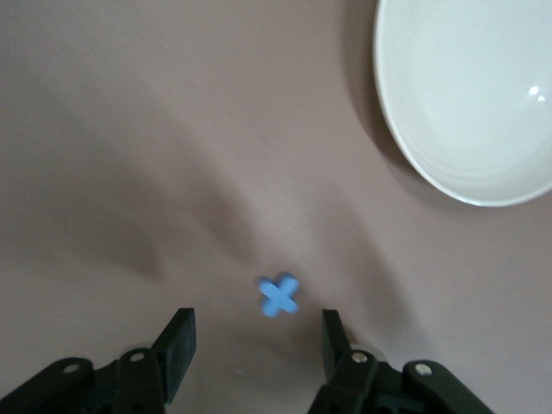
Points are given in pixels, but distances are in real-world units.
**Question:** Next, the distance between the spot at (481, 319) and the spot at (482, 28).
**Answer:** They're about 22.6 cm apart.

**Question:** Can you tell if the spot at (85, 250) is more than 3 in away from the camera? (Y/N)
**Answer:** Y.

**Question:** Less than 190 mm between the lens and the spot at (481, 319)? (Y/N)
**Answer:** N.

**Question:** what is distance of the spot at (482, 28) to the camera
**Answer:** Somewhere near 22.2 cm.

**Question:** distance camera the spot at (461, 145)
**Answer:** 23.4 cm or so.

